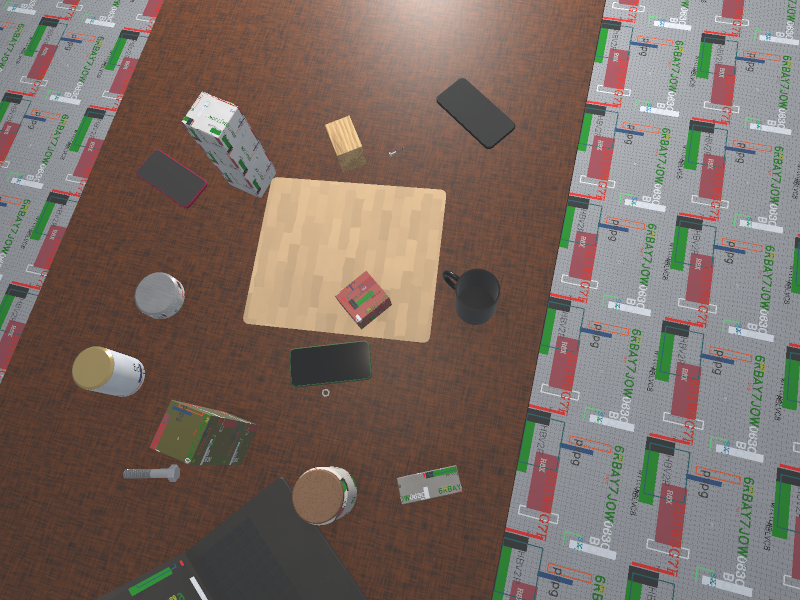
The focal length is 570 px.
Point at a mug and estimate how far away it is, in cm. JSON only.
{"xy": [474, 294], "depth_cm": 105.1}
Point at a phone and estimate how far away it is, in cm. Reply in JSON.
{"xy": [475, 113], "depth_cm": 115.0}
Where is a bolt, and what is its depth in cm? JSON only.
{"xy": [154, 473], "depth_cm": 99.5}
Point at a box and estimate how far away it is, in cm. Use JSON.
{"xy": [230, 143], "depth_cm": 97.4}
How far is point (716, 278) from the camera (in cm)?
178.6
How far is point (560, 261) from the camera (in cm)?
184.4
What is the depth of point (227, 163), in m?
1.04
